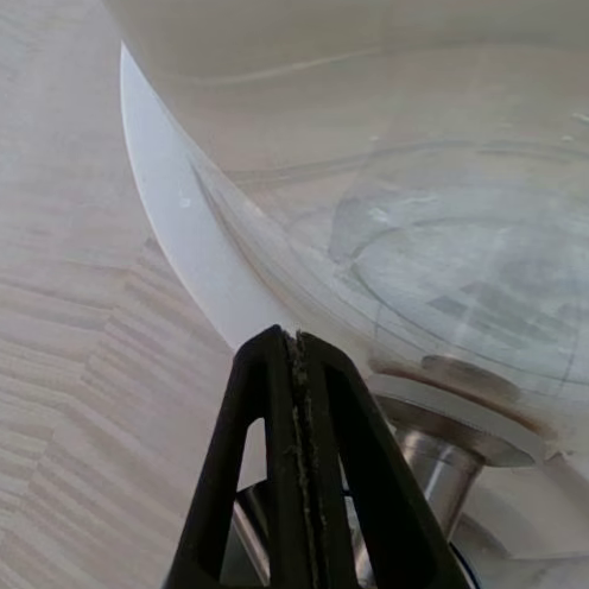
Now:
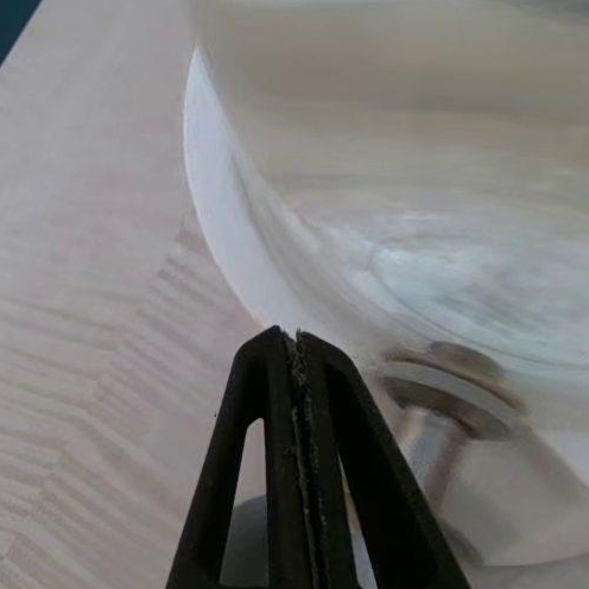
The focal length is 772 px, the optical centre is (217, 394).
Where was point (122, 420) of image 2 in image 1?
[112, 406]
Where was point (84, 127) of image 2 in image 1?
[61, 84]
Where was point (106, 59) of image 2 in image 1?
[82, 7]
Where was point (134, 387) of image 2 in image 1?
[124, 369]
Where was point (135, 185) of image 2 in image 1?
[118, 146]
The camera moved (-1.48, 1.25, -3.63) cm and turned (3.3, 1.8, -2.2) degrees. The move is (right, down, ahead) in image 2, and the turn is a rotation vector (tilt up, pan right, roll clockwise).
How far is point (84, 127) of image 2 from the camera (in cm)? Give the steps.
In image 1: (61, 84)
Lens distortion: small
Corrected for the turn = (61, 84) rotated by (-3.3, -1.8, 2.2) degrees = (50, 127)
Shift in x = 50 - 84 = -34 px
Pixels from centre = 50 - 217 = -167 px
Depth = (focal length · move right - pixels from centre · move ahead) / shift = (772 · (-1.48) - (-167) · (-3.63)) / (-34) = (-1142.56 - 606.21) / (-34) = -1748.77 / (-34) = 51.4 cm
